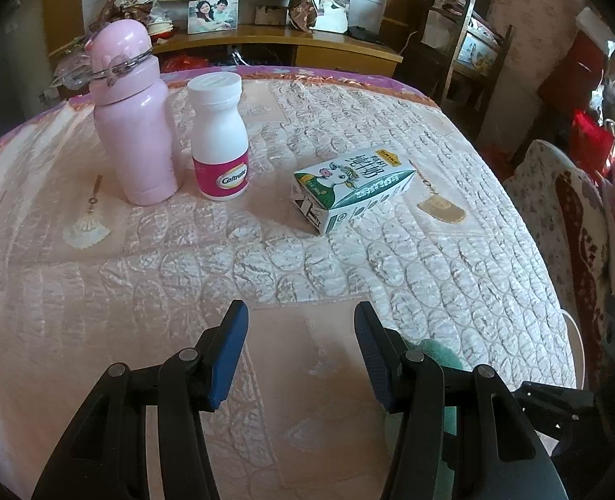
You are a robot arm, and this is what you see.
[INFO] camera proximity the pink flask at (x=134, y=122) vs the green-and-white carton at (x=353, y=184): The pink flask.
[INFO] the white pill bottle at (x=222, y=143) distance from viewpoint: 6.7in.
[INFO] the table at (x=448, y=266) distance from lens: 8.6in.
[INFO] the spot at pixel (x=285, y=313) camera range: 6.8in.
